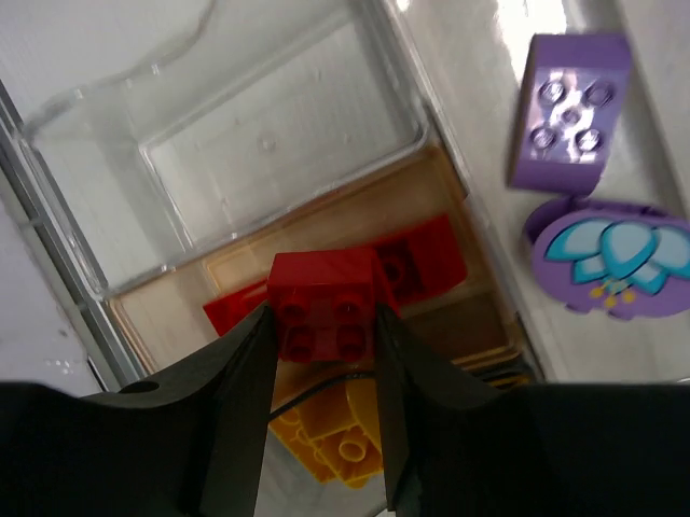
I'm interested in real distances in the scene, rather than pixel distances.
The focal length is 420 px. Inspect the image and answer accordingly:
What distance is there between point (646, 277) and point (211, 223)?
20.7 centimetres

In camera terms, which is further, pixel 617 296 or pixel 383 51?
pixel 383 51

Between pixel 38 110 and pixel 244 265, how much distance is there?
0.15 metres

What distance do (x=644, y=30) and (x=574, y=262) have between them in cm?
9.2

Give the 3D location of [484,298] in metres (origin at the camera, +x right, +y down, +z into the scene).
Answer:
(0.067, 0.016, 0.204)

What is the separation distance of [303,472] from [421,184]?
0.18 m

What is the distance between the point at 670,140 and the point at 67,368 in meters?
0.38

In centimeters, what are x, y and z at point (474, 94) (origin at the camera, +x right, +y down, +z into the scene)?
(5.6, -7.4, 18.2)

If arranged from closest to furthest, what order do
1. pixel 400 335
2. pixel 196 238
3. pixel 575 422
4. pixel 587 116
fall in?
1. pixel 575 422
2. pixel 400 335
3. pixel 587 116
4. pixel 196 238

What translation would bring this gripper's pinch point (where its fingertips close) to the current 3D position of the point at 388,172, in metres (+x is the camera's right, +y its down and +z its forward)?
(0.027, -0.061, 0.053)

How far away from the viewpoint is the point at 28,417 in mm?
34

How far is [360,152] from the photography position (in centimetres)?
20.3

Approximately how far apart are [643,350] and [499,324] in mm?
67

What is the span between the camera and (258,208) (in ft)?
0.75

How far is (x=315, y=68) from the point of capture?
0.20m

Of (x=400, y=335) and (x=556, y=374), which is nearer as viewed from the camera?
(x=400, y=335)

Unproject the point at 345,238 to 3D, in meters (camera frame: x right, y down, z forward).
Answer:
(0.000, -0.014, 0.220)

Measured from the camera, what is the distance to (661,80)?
16.2 cm

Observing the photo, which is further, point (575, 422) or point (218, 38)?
point (218, 38)

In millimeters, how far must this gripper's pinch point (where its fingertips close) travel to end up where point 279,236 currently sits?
91

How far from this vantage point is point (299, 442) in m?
0.23

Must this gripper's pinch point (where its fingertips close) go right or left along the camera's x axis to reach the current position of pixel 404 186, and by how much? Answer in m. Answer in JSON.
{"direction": "right", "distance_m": 0.035}

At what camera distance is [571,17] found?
164 mm

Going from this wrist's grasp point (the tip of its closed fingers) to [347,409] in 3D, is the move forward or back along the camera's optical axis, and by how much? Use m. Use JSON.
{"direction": "forward", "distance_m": 0.049}

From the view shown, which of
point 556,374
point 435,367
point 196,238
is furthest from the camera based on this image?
point 196,238

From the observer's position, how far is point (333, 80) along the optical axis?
19.6cm

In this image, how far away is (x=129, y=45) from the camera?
21.8 centimetres
